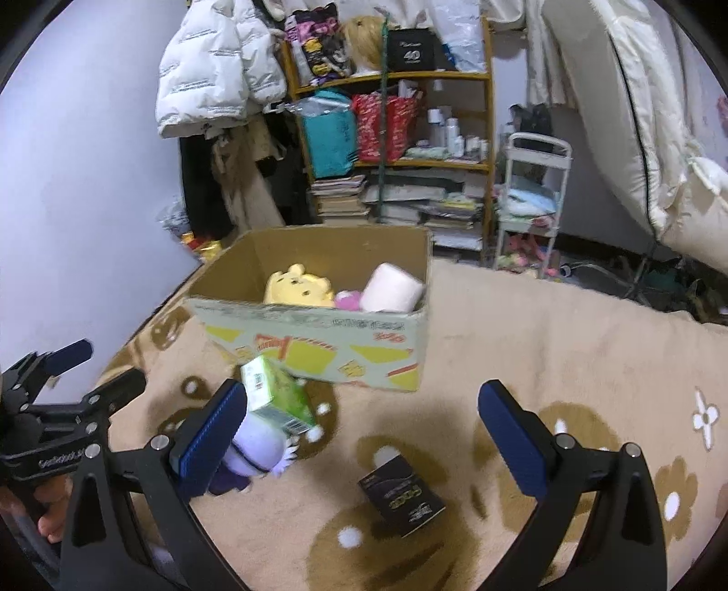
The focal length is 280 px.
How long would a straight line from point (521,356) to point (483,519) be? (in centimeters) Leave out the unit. 19.0
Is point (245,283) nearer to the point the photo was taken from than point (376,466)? no
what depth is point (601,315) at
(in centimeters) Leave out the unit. 30.6
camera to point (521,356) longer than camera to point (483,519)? yes
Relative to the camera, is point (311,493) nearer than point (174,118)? yes
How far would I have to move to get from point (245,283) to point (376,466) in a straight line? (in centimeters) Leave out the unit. 28.2
